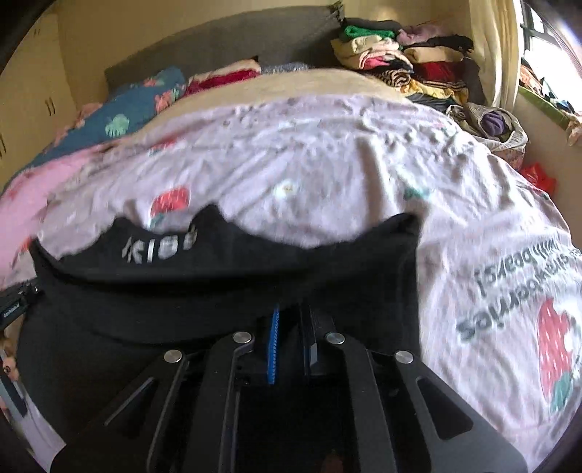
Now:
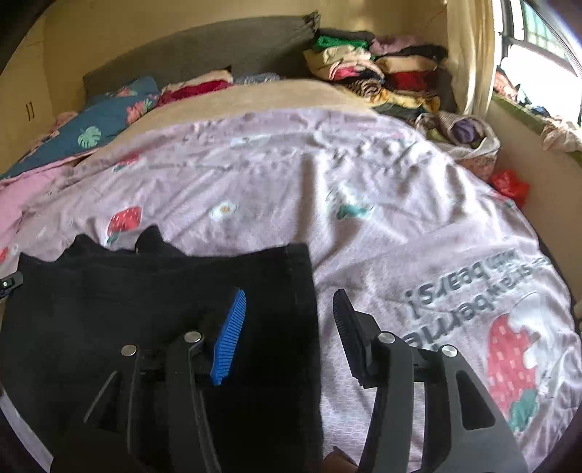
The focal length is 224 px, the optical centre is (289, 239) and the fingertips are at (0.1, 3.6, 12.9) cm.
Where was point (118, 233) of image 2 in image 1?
[164, 213]
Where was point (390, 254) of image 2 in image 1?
[459, 236]
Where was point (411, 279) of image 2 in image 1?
[477, 260]
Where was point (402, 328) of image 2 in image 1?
[473, 305]
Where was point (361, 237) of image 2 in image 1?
[430, 218]
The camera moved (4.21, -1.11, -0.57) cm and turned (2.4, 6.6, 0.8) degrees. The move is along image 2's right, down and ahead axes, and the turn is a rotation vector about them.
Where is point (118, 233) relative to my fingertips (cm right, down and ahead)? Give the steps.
In image 1: (164, 213)
Lens distortion: too large to triangulate
Depth by eye ≈ 22.3 cm
Right of the camera ≈ -21.6 cm
Down from the camera ≈ -0.8 cm
From the fingertips = (right, down, depth) − fingertips = (-21.6, -0.8, 22.3) − (0.1, 3.6, 12.9) = (-21.7, -4.4, 9.4) cm
Is that point where the fingertips would close? no
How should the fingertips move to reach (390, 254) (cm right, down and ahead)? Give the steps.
In image 1: (459, 236)
Lens distortion: too large to triangulate
Depth by eye ≈ 17.5 cm
Right of the camera ≈ 8.5 cm
Down from the camera ≈ 1.3 cm
From the fingertips = (right, down, depth) − fingertips = (8.5, 1.3, 17.5) − (0.1, 3.6, 12.9) = (8.4, -2.3, 4.6) cm
Is that point where the fingertips would close? no
